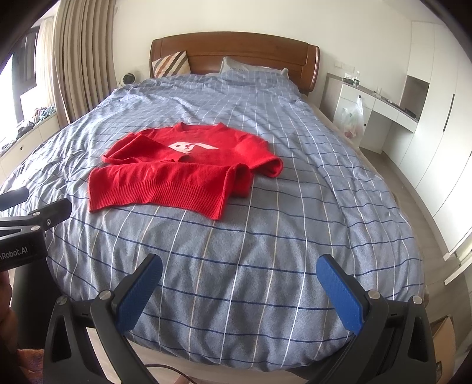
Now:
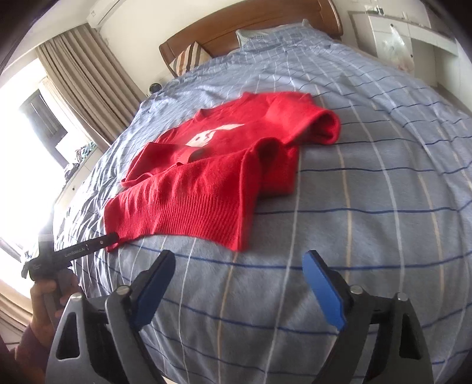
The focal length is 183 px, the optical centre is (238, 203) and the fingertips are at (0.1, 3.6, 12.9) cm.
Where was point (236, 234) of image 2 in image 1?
[216, 211]
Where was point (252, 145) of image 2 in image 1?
[234, 165]
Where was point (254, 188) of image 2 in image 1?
[230, 190]
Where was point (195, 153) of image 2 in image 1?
[184, 157]
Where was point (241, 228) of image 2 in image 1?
[221, 209]
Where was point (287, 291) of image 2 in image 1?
[244, 243]
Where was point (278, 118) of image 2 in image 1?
[245, 153]
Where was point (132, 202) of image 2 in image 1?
[124, 177]
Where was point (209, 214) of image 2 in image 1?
[197, 197]
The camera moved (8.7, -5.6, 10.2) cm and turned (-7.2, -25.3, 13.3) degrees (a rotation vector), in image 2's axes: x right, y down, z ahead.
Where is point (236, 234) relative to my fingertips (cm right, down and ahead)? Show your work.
Same point in image 1: (216, 211)
Lens distortion: small
With the camera's turn undone = (216, 211) rotated by (7.2, 25.3, -13.3) degrees = (298, 183)
Disparity in x = 298 − 236 = 62 px
Pixels from centre = 298 − 238 = 60 px
Depth = (focal length × move right − pixels from centre × move ahead) ÷ disparity = (183 × 8.7 − 60 × 10.2) ÷ 62 = (1592.1 − 612) ÷ 62 = 980.1 ÷ 62 = 15.8 cm
Right of the camera = (x − centre x) × depth ÷ focal length = (236 − 238) × 15.8 ÷ 183 = -0.2 cm
Down from the camera = (y − centre y) × depth ÷ focal length = (234 − 203) × 15.8 ÷ 183 = 2.7 cm
From the fingertips = (right, down, depth) − fingertips = (-0.2, 2.7, 15.8) − (0.1, 3.6, 12.9) = (-0.3, -0.9, 2.9) cm
Between the fingers? no
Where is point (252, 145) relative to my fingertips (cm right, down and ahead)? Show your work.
Same point in image 1: (234, 165)
Lens distortion: small
With the camera's turn undone = (234, 165) rotated by (7.2, 25.3, -13.3) degrees = (307, 128)
Disparity in x = 307 − 252 = 55 px
Pixels from centre = 307 − 238 = 69 px
Depth = (focal length × move right − pixels from centre × move ahead) ÷ disparity = (183 × 8.7 − 69 × 10.2) ÷ 55 = (1592.1 − 703.8) ÷ 55 = 888.3 ÷ 55 = 16.2 cm
Right of the camera ≈ 1.3 cm
Down from the camera ≈ -5.3 cm
From the fingertips = (right, down, depth) − fingertips = (1.3, -5.3, 16.2) − (0.1, 3.6, 12.9) = (1.2, -8.9, 3.3) cm
Between the fingers? no
